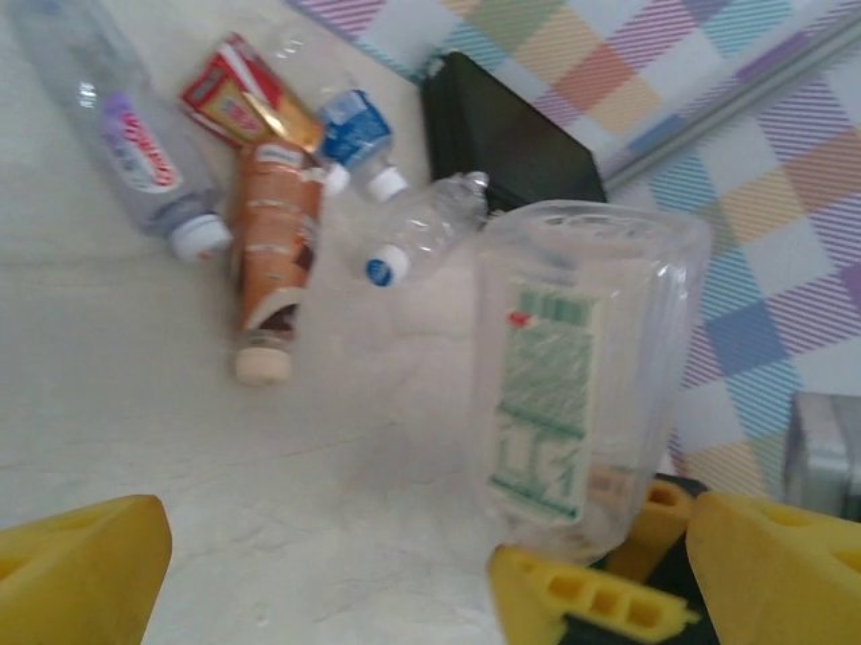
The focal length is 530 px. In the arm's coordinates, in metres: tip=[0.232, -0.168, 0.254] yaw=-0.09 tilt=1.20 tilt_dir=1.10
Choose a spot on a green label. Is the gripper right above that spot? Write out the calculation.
Green label: pixel (545, 403)
Going straight down, the gripper lands at: (70, 618)
Offset right in the picture: about 0.051 m
Offset up in the picture: about 0.041 m
Picture right, in the arm's axes = (cos(yaw), sin(yaw)) = (cos(-0.09), sin(-0.09)) = (0.996, -0.090)
Picture up, in the arm's axes = (-sin(yaw), cos(yaw)) = (0.090, 0.996)
Move = offset right * picture right + offset up * picture up = 0.051 * (0.996, -0.090) + 0.041 * (0.090, 0.996) = (0.054, 0.036) m
Target = tip + move = (0.232, -0.168) + (0.054, 0.036) = (0.286, -0.132) m
Length of the move = sqrt(0.054^2 + 0.036^2) = 0.065 m
Lined up (within 0.02 m)? 0.065 >= 0.02, so no
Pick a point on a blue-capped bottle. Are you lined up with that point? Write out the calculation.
Blue-capped bottle: pixel (300, 53)
Going straight down, the gripper lands at: (70, 618)
Offset right in the picture: about 0.019 m
Offset up in the picture: about 0.400 m
Picture right, in the arm's axes = (cos(yaw), sin(yaw)) = (cos(-0.09), sin(-0.09)) = (0.996, -0.090)
Picture up, in the arm's axes = (-sin(yaw), cos(yaw)) = (0.090, 0.996)
Move = offset right * picture right + offset up * picture up = 0.019 * (0.996, -0.090) + 0.400 * (0.090, 0.996) = (0.055, 0.397) m
Target = tip + move = (0.232, -0.168) + (0.055, 0.397) = (0.287, 0.229) m
Length of the move = sqrt(0.055^2 + 0.397^2) = 0.401 m
Lined up (within 0.02 m)? 0.401 >= 0.02, so no
